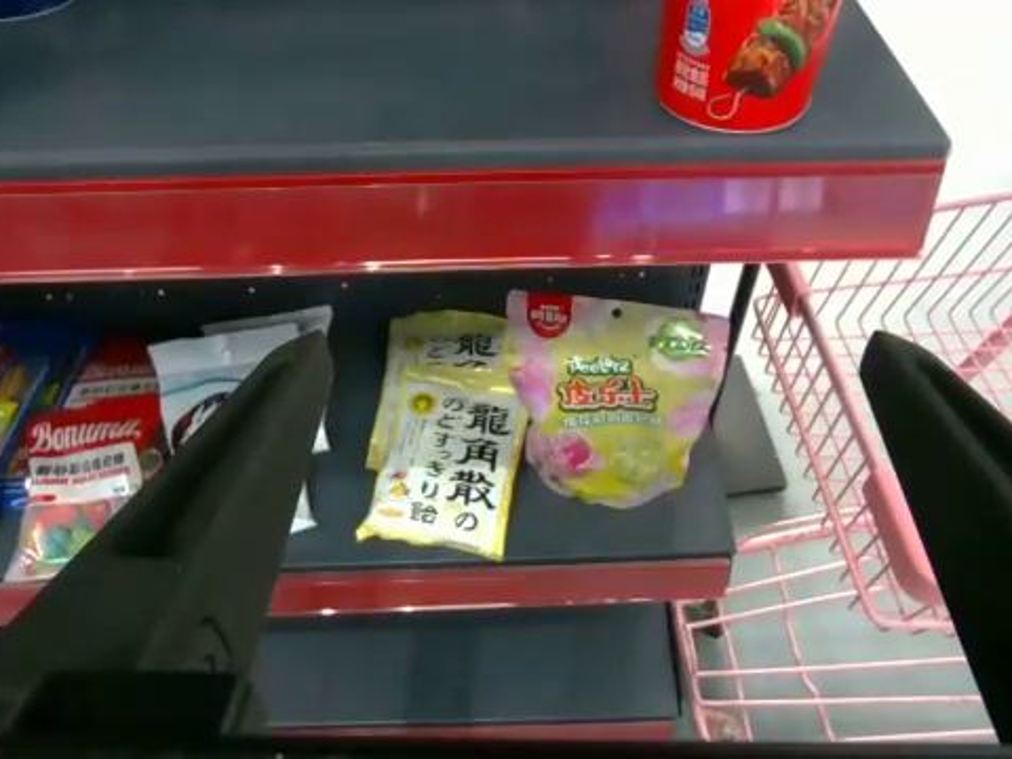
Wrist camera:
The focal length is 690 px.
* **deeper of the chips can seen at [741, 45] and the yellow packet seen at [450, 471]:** yellow packet
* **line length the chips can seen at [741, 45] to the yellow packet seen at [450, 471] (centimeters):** 46
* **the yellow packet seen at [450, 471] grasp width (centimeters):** 12
